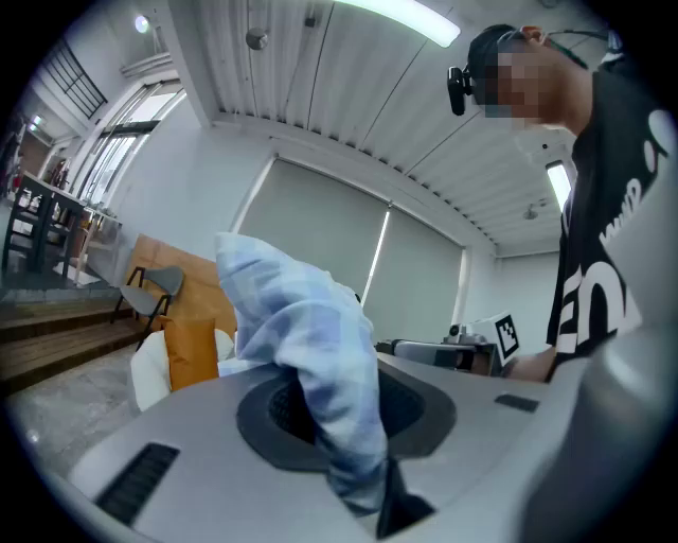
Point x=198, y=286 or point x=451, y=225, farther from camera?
Point x=451, y=225.

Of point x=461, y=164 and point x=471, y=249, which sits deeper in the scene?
Point x=471, y=249.

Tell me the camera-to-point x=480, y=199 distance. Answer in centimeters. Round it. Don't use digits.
One hundred seventy-nine centimetres.

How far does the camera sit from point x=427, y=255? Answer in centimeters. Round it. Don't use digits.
Two hundred thirty-five centimetres.

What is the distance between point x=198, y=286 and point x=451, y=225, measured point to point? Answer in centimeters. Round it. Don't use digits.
Three hundred fifty-two centimetres.

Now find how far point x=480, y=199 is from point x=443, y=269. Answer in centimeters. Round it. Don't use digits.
One hundred twenty-five centimetres.

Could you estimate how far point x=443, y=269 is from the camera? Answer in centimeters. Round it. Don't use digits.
Two hundred forty-two centimetres.

